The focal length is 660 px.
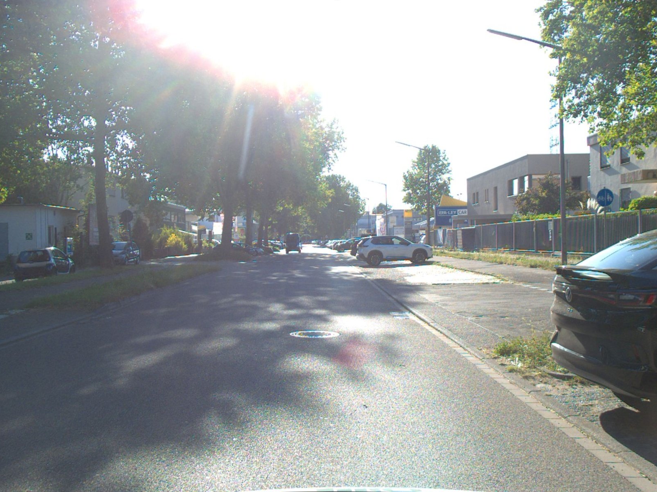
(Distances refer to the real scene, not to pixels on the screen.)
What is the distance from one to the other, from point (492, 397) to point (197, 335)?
5951mm

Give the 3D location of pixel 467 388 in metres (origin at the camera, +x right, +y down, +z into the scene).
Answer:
(1.51, 1.47, 7.18)

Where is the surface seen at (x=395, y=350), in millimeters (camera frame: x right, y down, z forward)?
(971, 1451, 9643)

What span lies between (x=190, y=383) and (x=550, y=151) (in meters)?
52.8

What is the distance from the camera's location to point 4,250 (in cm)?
3945

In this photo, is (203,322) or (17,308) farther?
(17,308)

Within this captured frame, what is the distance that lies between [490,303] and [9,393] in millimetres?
11304

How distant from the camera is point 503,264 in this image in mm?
30409

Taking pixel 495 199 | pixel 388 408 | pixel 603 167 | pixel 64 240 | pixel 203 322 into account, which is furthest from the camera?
pixel 495 199

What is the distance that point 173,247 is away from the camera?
71.7 metres

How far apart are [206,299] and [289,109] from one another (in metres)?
38.5

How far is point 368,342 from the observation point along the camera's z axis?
10.4 meters

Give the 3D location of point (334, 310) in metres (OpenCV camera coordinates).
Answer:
(0.14, 1.42, 15.29)

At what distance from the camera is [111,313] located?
16.2 meters

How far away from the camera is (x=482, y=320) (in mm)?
12749

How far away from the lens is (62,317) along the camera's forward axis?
14.9 meters

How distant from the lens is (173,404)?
640cm

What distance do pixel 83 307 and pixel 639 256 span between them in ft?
45.3

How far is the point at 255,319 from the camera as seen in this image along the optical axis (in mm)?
13503

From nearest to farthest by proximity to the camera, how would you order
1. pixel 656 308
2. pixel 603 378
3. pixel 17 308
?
pixel 656 308 < pixel 603 378 < pixel 17 308

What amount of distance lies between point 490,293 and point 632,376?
12.9 meters

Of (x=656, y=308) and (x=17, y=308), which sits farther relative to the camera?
(x=17, y=308)

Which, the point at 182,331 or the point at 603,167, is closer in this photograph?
the point at 182,331
